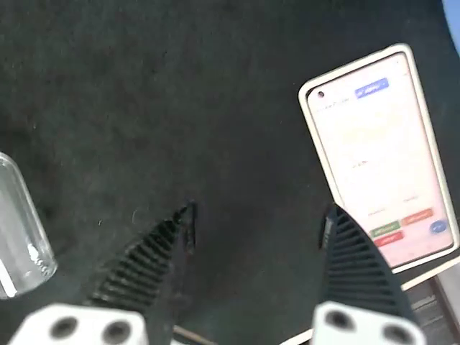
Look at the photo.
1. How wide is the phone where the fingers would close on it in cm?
7.4
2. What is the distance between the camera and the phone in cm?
21.0
